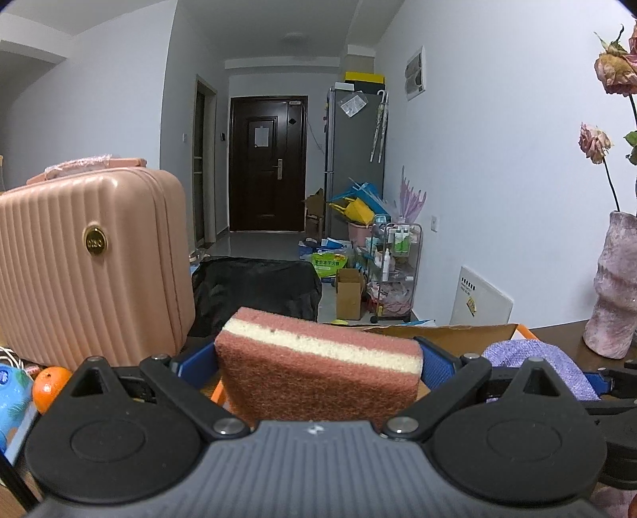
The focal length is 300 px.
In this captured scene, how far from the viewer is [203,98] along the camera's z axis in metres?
3.137

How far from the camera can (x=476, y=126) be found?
108.5 cm

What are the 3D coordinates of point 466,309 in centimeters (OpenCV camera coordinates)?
(66.4, 19.0, 119.7)

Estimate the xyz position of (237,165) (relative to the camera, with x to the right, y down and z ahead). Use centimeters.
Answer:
(-118.9, -149.6, 415.8)

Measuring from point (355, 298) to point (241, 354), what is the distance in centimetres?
183.7

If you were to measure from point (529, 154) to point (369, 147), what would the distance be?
1.951m

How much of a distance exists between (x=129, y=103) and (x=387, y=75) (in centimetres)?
232.4

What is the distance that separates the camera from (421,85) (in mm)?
1598

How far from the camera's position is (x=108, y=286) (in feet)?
0.719

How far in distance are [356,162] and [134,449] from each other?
9.131 ft

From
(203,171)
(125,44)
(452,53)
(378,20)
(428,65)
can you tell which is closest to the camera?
(452,53)

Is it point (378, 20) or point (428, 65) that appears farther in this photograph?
point (378, 20)

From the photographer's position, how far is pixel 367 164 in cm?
262.6

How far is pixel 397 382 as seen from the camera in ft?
0.359

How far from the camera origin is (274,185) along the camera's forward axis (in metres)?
4.301

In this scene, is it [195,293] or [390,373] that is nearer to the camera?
[390,373]

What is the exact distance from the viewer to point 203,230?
3607 millimetres

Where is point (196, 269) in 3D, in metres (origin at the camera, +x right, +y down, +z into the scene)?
(-0.448, 0.012, 1.047)

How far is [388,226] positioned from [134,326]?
5.574ft

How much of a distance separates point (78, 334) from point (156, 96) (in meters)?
2.456

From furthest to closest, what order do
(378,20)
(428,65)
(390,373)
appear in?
(378,20) → (428,65) → (390,373)

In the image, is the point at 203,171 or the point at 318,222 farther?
the point at 318,222

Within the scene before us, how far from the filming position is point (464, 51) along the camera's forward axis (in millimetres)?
1041
